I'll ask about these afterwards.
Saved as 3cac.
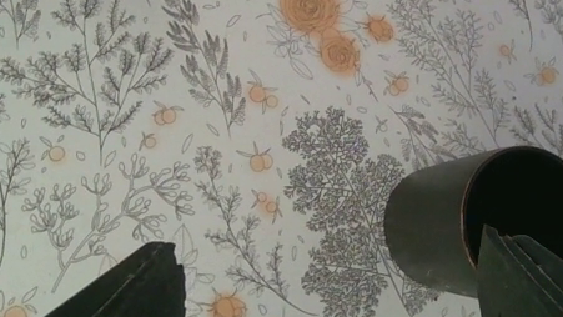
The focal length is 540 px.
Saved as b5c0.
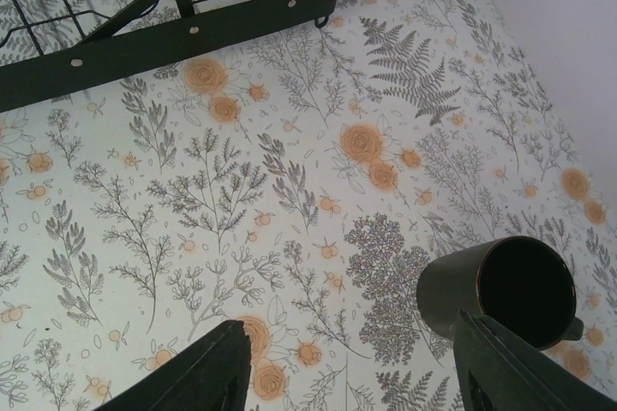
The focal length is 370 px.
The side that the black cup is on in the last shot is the right.
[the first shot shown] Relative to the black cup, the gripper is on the left.
